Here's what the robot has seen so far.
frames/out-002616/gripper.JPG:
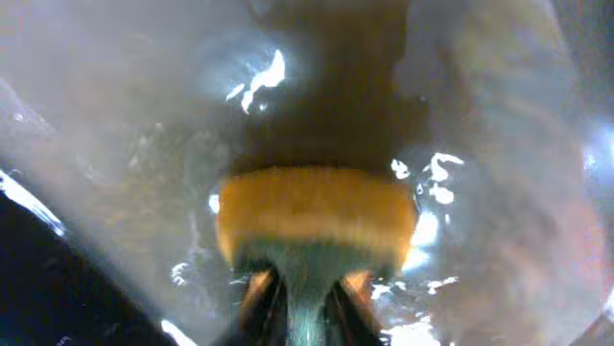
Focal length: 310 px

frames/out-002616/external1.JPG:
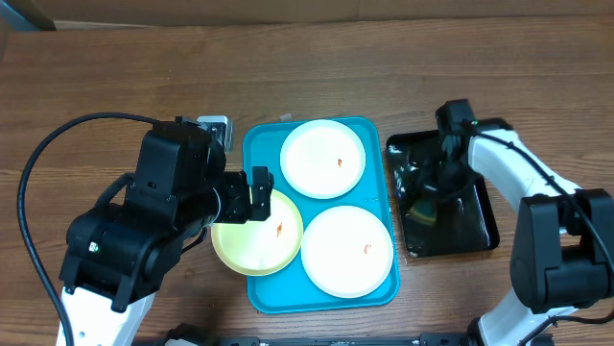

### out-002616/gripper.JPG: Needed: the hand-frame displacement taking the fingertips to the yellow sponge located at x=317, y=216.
0.4 centimeters right, then 2.5 centimeters up, then 0.0 centimeters forward

